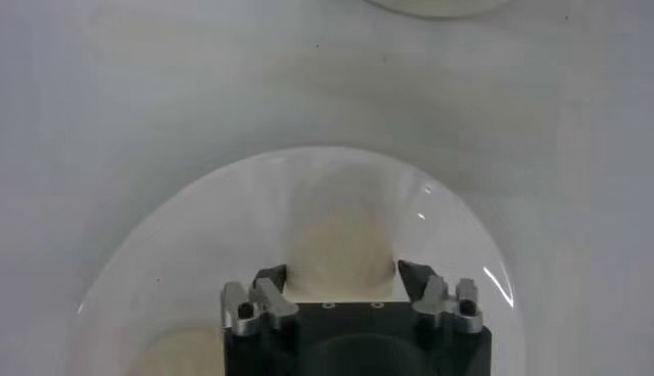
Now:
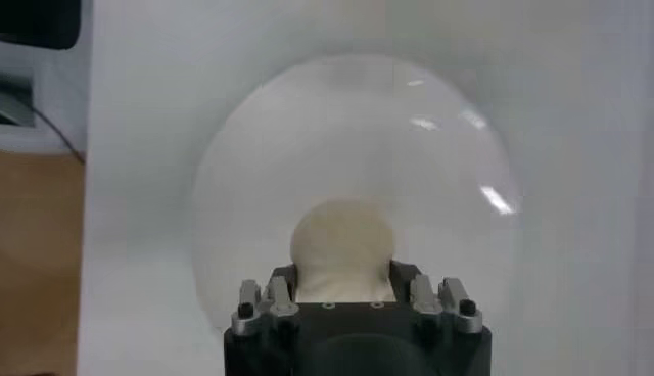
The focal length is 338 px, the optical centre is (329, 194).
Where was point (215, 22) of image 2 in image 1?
[127, 92]
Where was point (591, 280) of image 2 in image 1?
out of view
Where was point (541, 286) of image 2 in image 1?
out of view
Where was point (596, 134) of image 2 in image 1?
[618, 230]
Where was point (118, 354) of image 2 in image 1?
out of view
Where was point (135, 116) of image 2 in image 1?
[2, 222]
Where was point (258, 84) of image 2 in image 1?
[185, 175]
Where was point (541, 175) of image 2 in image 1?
[552, 282]
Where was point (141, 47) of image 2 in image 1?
[16, 124]
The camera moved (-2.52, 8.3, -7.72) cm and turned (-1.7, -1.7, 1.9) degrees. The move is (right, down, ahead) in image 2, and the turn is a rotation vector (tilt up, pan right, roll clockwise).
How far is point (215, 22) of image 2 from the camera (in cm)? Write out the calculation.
Match in image 1: (127, 92)
Lens distortion: small
Corrected for the turn = (127, 92) rotated by (1.7, 1.7, -1.9) degrees = (135, 89)
Disparity in x = 135 - 215 = -80 px
Pixels from centre = 135 - 329 = -194 px
Depth = (focal length · move right - pixels from centre · move ahead) / disparity = (338 · (-2.52) - (-194) · (-7.72)) / (-80) = (-851.76 - 1497.68) / (-80) = -2349.44 / (-80) = 29.4 cm
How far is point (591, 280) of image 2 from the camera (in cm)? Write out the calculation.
Match in image 1: out of view, so can't triangulate
Depth ≈ 38.5 cm
